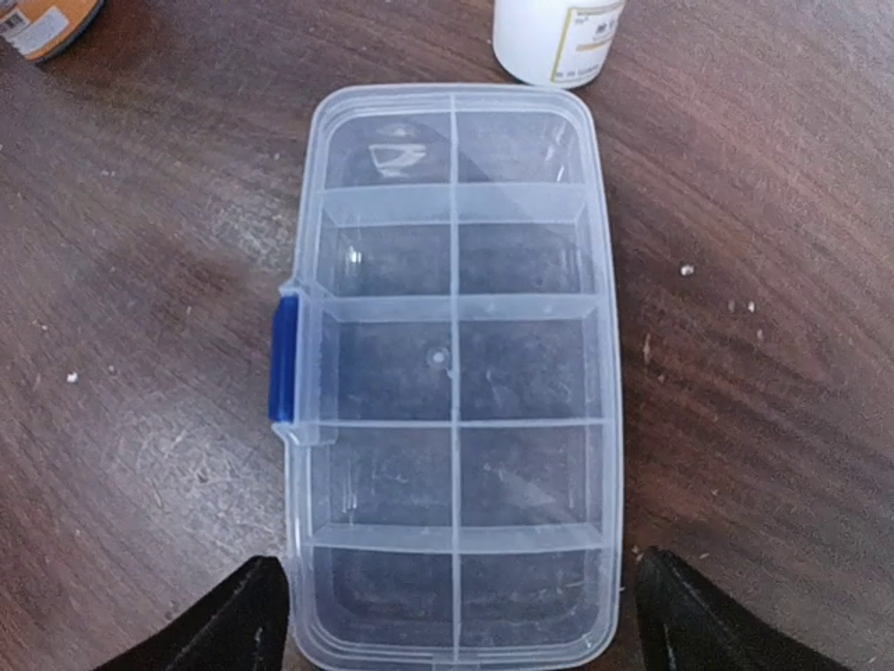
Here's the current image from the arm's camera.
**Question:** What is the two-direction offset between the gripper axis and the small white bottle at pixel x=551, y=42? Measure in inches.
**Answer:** It's 0.9 in to the right and 4.4 in up in the gripper's frame.

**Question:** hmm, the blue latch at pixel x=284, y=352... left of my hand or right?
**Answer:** Left, I think.

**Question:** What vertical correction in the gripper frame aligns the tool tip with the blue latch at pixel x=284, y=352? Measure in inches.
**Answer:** The TCP, moving up or down in the gripper frame to center on the blue latch at pixel x=284, y=352, needs to go 1.9 in up.

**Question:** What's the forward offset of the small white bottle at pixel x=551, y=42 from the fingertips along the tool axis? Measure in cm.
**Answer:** Still 6.2 cm.

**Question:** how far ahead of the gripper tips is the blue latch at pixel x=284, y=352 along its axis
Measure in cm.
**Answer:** 1.7 cm forward.

